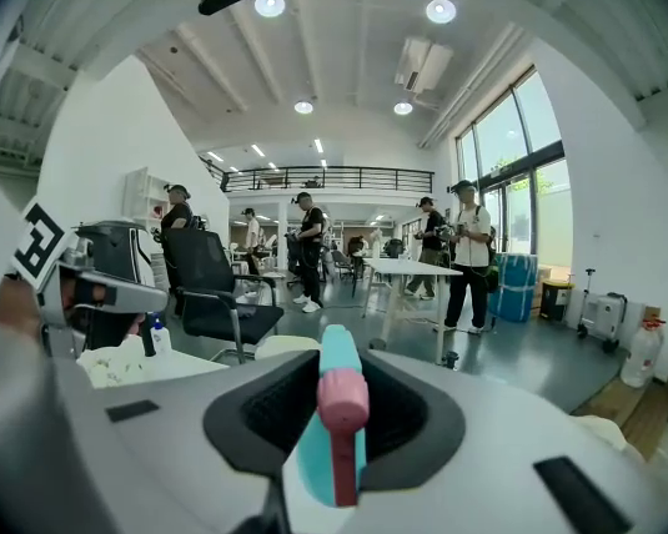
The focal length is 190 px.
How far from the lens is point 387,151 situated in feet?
18.260

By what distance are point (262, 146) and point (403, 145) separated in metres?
4.929

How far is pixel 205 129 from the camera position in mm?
5179

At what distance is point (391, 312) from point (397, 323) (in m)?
0.963

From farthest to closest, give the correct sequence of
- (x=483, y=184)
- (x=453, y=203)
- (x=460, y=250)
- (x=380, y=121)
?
(x=380, y=121), (x=453, y=203), (x=483, y=184), (x=460, y=250)

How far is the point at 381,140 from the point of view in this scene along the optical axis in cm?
545.3

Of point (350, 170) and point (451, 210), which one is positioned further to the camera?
point (350, 170)

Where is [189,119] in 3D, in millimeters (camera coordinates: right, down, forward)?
(-5277, -5240, 4726)

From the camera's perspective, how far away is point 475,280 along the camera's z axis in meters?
1.655

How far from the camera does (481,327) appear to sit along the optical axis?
5.491 ft

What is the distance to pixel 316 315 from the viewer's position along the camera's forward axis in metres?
2.326

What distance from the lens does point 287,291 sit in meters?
3.457

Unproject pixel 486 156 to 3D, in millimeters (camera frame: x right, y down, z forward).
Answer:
(3660, -2662, 3345)

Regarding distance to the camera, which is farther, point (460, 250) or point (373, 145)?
point (373, 145)

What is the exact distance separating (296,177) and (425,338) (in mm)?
6300

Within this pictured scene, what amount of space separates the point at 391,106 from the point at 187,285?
22.959 ft

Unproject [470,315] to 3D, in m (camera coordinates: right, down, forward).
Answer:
(1.879, 0.683, 2.225)

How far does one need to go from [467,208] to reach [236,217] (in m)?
6.795

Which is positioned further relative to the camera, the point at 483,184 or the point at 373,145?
the point at 373,145

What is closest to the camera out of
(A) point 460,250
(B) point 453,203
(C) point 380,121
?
(A) point 460,250

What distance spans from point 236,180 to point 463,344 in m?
7.825

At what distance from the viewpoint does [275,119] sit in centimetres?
520.5

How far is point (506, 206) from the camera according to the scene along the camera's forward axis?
294.7 cm
